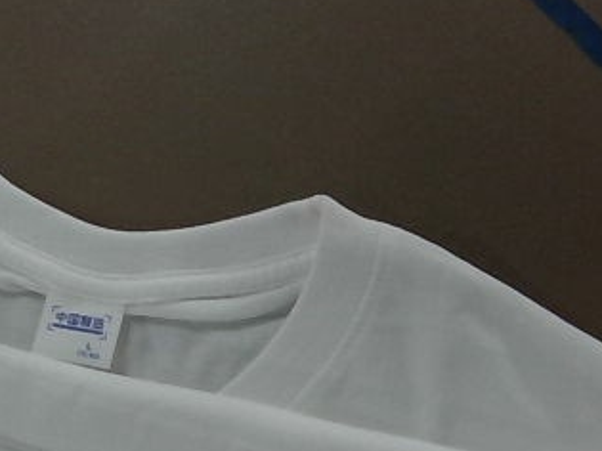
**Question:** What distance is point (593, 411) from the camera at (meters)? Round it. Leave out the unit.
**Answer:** 0.30

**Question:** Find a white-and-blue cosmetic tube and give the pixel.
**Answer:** No white-and-blue cosmetic tube visible.

